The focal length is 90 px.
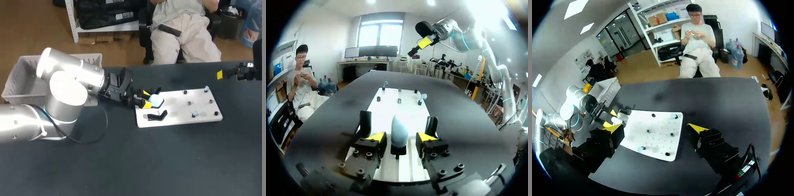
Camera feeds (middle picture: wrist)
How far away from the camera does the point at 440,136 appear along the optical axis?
156 millimetres

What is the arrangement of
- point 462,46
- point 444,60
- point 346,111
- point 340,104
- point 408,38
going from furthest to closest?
point 408,38
point 444,60
point 462,46
point 340,104
point 346,111

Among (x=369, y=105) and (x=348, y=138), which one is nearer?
(x=348, y=138)

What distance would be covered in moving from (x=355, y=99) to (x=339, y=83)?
2.71 meters

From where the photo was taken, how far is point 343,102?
22.6 cm

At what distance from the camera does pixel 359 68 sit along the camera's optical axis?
237.7 centimetres

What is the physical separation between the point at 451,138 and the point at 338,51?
9.758 feet

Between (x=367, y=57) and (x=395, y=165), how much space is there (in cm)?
256.4

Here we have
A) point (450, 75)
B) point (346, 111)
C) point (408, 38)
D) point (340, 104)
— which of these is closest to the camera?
point (346, 111)

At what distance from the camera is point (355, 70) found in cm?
239.4

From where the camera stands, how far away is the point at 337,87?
5.473ft

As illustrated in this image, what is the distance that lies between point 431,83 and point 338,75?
2732 mm

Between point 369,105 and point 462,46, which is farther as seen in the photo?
point 462,46

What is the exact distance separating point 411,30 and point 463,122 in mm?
2841

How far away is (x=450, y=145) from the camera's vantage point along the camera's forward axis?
0.442 feet

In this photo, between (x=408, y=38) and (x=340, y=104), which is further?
(x=408, y=38)

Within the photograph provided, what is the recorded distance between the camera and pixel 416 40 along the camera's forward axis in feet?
6.97

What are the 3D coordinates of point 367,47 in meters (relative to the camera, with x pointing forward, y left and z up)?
(2.010, 0.963, 1.509)

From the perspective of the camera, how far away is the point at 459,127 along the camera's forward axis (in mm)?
181

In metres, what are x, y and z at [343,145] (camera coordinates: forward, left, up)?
(0.113, 0.103, -0.081)

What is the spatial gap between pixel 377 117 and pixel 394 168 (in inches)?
4.53

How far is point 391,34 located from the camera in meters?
2.13

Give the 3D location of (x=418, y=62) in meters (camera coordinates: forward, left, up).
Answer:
(1.348, -0.300, 0.642)
